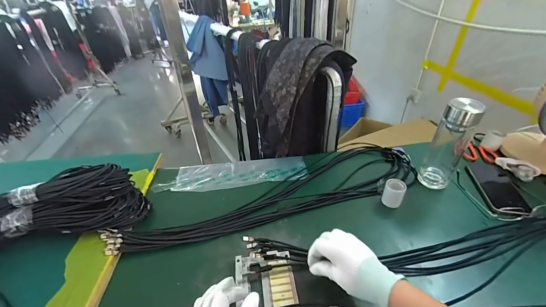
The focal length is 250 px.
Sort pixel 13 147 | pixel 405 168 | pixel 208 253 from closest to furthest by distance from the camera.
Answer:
1. pixel 208 253
2. pixel 405 168
3. pixel 13 147

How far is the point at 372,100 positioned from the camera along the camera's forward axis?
2.012 m

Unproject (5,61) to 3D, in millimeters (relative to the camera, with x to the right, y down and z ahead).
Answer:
(-1849, -635, 1698)

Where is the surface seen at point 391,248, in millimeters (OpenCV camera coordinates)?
(250, 201, 520)

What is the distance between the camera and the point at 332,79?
594 millimetres

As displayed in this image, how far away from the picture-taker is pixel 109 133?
2.364m

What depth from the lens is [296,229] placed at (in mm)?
525

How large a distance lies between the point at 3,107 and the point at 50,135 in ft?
1.731

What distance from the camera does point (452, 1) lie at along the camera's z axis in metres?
1.205

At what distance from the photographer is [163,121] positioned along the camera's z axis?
2.137m

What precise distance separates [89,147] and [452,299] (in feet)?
8.694

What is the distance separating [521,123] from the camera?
0.932 metres

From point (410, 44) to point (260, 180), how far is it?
1460mm

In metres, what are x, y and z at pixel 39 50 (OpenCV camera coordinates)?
(-1.971, -0.864, 2.071)

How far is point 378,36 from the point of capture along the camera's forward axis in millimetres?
1814

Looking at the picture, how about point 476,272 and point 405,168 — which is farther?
point 405,168

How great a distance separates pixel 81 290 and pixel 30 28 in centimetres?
257.9

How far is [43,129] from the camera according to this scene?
79.84 inches

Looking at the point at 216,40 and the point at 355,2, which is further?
the point at 355,2

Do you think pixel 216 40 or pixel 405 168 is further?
pixel 216 40

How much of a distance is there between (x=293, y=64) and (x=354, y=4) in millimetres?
1957

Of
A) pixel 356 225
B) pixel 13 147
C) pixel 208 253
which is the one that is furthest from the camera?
pixel 13 147

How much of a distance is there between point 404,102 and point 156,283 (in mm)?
1740
